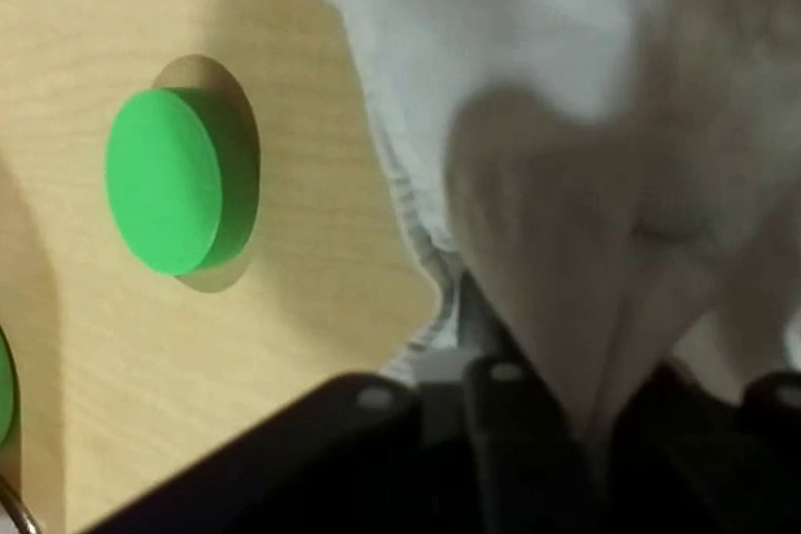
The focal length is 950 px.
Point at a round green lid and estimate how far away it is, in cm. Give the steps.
Pixel: (183, 176)
Edges: (181, 90), (181, 274)
Apparent size = 274 - 90 = 184 px
Actual size ≈ 6.7 cm
Depth = focal length * actual size / apparent size = 950 * 6.7 / 184 = 34.6 cm
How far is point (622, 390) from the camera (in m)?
0.125
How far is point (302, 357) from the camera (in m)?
0.344
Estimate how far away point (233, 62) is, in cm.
34.4
